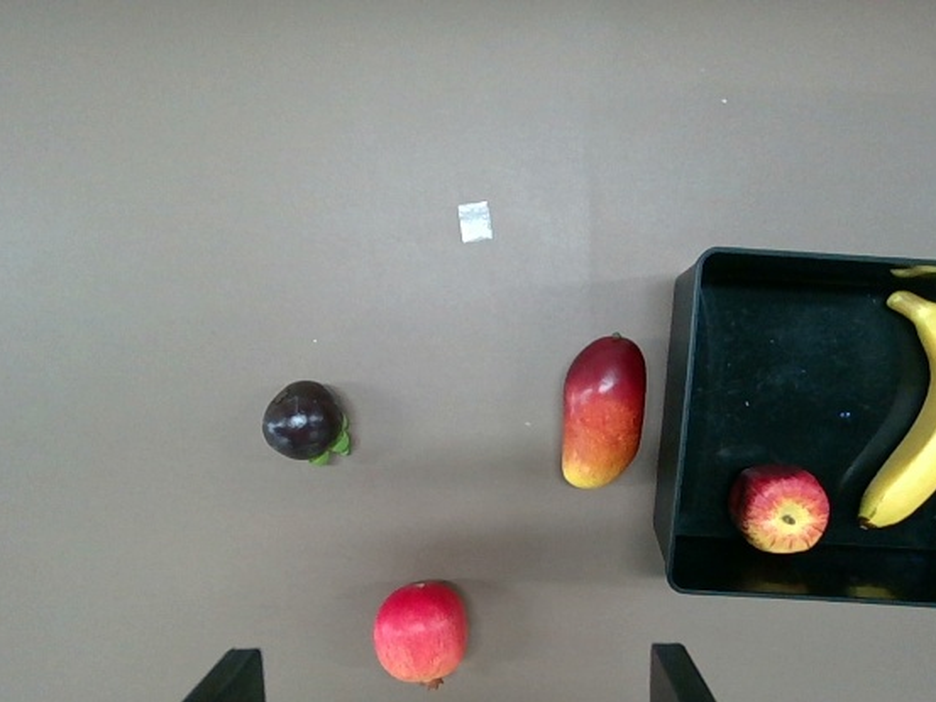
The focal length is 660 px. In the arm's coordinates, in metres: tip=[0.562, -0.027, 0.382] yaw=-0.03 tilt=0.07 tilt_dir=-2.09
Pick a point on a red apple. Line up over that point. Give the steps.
Red apple: at (777, 503)
Where the gripper would land: (507, 416)
Error right in the picture ≈ 0.204 m
Error up in the picture ≈ -0.061 m
Picture right, in the arm's axes = (cos(yaw), sin(yaw)) = (cos(-0.03), sin(-0.03)) = (1.000, -0.030)
Picture up, in the arm's axes = (-sin(yaw), cos(yaw)) = (0.030, 1.000)
Move = error right * picture right + error up * picture up = 0.204 * (1.000, -0.030) + (-0.061) * (0.030, 1.000) = (0.202, -0.067) m
Target = tip + move = (0.562, -0.027) + (0.202, -0.067) = (0.764, -0.094) m
Length of the move = sqrt(0.202^2 + (-0.067)^2) = 0.213 m
Already lined up (within 0.02 m)? 0.213 >= 0.02, so no
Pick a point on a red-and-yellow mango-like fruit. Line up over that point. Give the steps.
Red-and-yellow mango-like fruit: at (605, 379)
Where the gripper would land: (507, 416)
Error right in the picture ≈ 0.075 m
Error up in the picture ≈ 0.034 m
Picture right, in the arm's axes = (cos(yaw), sin(yaw)) = (cos(-0.03), sin(-0.03)) = (1.000, -0.030)
Picture up, in the arm's axes = (-sin(yaw), cos(yaw)) = (0.030, 1.000)
Move = error right * picture right + error up * picture up = 0.075 * (1.000, -0.030) + 0.034 * (0.030, 1.000) = (0.076, 0.032) m
Target = tip + move = (0.562, -0.027) + (0.076, 0.032) = (0.638, 0.005) m
Length of the move = sqrt(0.076^2 + 0.032^2) = 0.082 m
Already lined up (within 0.02 m)? 0.082 >= 0.02, so no
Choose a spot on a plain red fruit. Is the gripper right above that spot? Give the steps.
Plain red fruit: at (420, 625)
Where the gripper would land: (507, 416)
Error right in the picture ≈ -0.069 m
Error up in the picture ≈ -0.154 m
Picture right, in the arm's axes = (cos(yaw), sin(yaw)) = (cos(-0.03), sin(-0.03)) = (1.000, -0.030)
Picture up, in the arm's axes = (-sin(yaw), cos(yaw)) = (0.030, 1.000)
Move = error right * picture right + error up * picture up = -0.069 * (1.000, -0.030) + (-0.154) * (0.030, 1.000) = (-0.074, -0.152) m
Target = tip + move = (0.562, -0.027) + (-0.074, -0.152) = (0.488, -0.179) m
Length of the move = sqrt((-0.074)^2 + (-0.152)^2) = 0.169 m
Lined up (within 0.02 m)? 0.169 >= 0.02, so no
